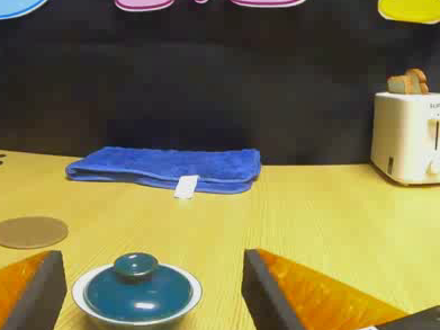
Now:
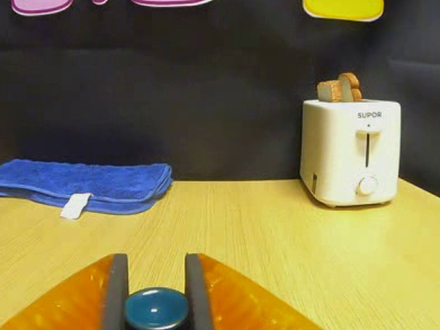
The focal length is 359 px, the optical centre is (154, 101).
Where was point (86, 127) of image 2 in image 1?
[182, 116]
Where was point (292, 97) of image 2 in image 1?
[363, 90]
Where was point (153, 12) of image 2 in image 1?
[246, 11]
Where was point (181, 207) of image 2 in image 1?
[277, 188]
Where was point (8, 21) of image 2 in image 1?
[109, 16]
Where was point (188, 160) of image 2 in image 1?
[272, 146]
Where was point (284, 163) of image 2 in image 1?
[357, 149]
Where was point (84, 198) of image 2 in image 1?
[194, 180]
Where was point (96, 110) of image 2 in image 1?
[193, 100]
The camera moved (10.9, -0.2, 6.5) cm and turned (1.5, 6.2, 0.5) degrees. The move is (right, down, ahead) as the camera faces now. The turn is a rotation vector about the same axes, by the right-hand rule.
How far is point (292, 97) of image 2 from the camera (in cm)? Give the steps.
In image 1: (363, 90)
Lens distortion: too large to triangulate
Estimated depth: about 62.7 cm
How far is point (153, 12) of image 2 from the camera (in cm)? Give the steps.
In image 1: (246, 11)
Lens distortion: too large to triangulate
Estimated depth: about 60.9 cm
